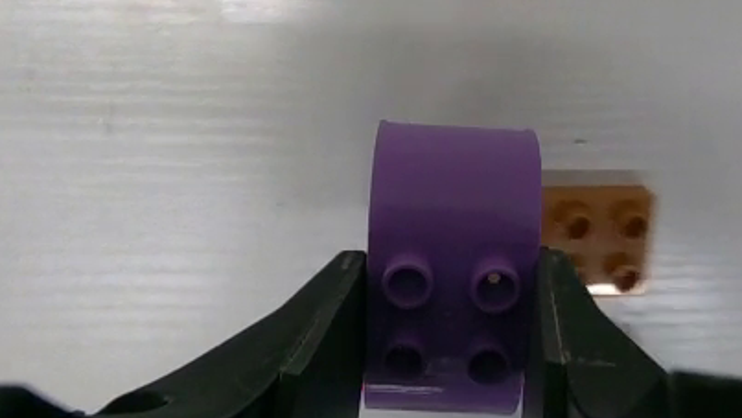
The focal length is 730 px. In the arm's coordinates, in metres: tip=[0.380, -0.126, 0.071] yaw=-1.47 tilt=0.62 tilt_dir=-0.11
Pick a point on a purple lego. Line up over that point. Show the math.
Purple lego: at (453, 225)
Where the gripper would land: (423, 271)
Error right in the image ~ 0.004 m
Error up in the image ~ 0.014 m
Image right, in the arm's axes = (cos(yaw), sin(yaw)) = (cos(-1.47), sin(-1.47)) = (0.101, -0.995)
Image up, in the arm's axes = (-sin(yaw), cos(yaw)) = (0.995, 0.101)
Move = error right * image right + error up * image up = 0.004 * (0.101, -0.995) + 0.014 * (0.995, 0.101) = (0.014, -0.003) m
New position = tip + move = (0.380, -0.126) + (0.014, -0.003) = (0.394, -0.129) m
Length of the move = sqrt(0.014**2 + (-0.003)**2) = 0.014 m
Lined up before moving (within 0.02 m)? 0.014 < 0.02, so yes
